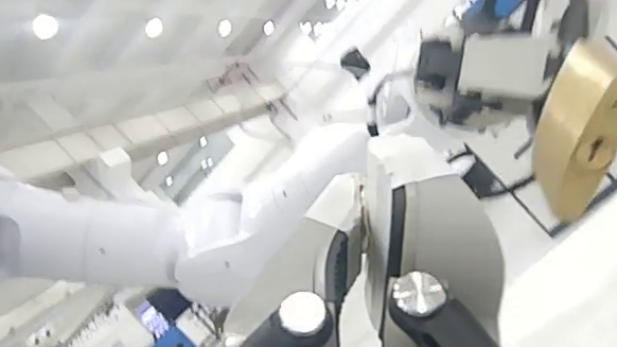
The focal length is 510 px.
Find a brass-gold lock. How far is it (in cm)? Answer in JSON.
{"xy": [584, 136], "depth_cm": 14.2}
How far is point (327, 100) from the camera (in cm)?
608.9
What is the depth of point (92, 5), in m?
4.433
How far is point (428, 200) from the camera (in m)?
0.104
